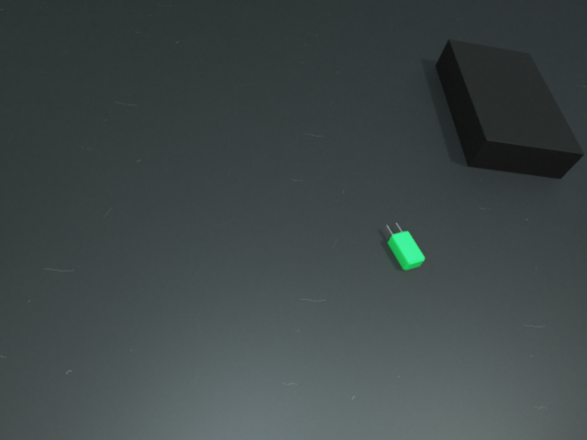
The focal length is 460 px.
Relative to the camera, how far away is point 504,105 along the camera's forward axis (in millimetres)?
630

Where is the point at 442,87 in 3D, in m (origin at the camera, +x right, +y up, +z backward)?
(0.232, 0.206, -0.716)

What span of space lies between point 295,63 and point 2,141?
0.397m

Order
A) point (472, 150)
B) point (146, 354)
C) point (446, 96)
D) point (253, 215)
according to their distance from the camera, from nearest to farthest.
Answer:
point (146, 354), point (253, 215), point (472, 150), point (446, 96)

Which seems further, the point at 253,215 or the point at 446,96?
the point at 446,96

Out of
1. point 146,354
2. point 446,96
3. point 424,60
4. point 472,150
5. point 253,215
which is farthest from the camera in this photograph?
point 424,60

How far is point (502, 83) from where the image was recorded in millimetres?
662

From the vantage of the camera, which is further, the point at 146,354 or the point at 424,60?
the point at 424,60

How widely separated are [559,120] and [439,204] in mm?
233

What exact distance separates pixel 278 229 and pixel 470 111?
0.328m

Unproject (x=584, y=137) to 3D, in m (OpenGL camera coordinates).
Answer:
(0.449, 0.127, -0.708)

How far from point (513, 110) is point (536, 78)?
0.110m

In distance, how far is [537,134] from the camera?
604mm

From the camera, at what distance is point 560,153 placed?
59.6 centimetres

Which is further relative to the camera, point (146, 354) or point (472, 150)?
point (472, 150)

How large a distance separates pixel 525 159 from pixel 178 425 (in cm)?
52.3

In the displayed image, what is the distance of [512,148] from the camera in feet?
1.933

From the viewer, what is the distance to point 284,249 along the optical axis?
18.92 inches

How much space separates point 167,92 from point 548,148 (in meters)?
0.496

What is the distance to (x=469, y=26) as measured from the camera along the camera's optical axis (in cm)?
85.8

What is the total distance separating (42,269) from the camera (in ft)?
1.373

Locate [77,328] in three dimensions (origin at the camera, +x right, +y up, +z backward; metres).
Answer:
(-0.184, -0.093, -0.392)

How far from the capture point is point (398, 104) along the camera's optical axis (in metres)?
0.669
